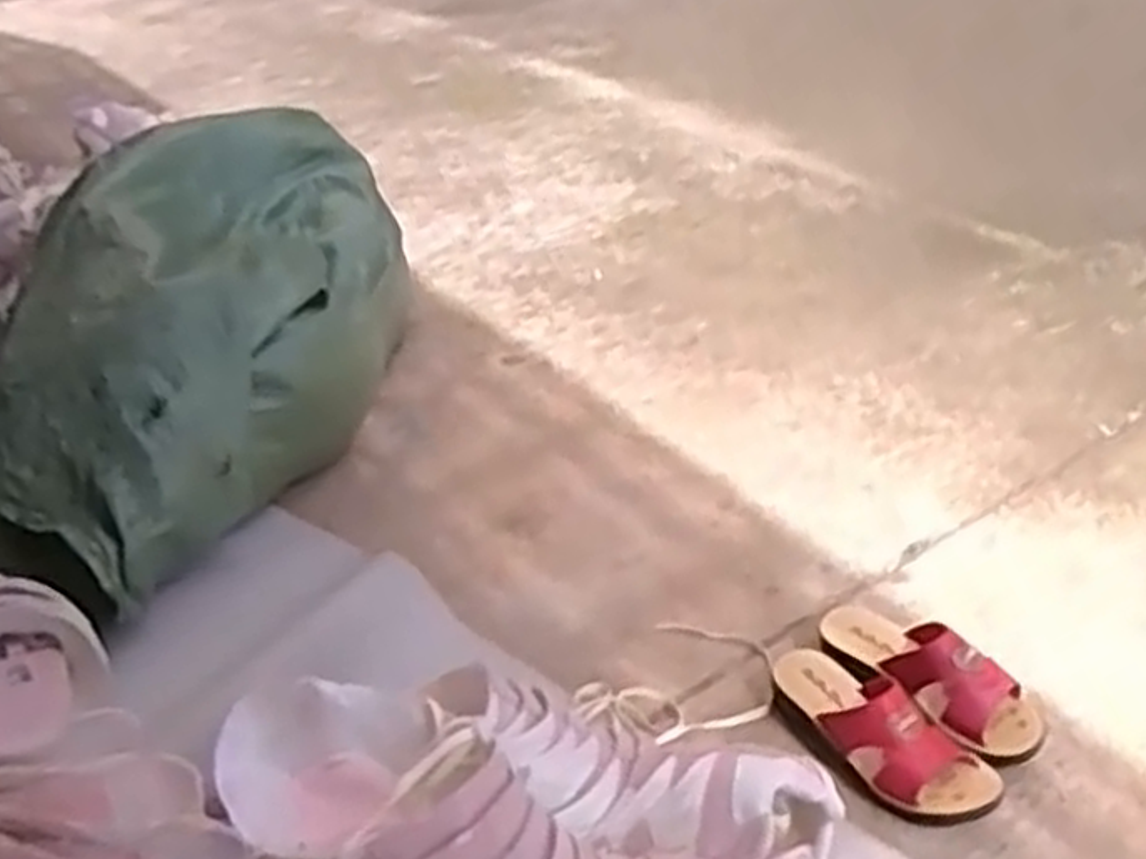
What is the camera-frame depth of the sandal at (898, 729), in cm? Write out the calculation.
Edges: (779, 654), (980, 815)
True span across the view: about 23.1 cm
Span in pixels = sqrt((980 - 779)^2 + (815 - 654)^2) = 258 px
Focal length: about 1210 px
Distance from the camera = focal length * true span / span in pixels = 1210 * 23.1 / 258 = 108.3 cm
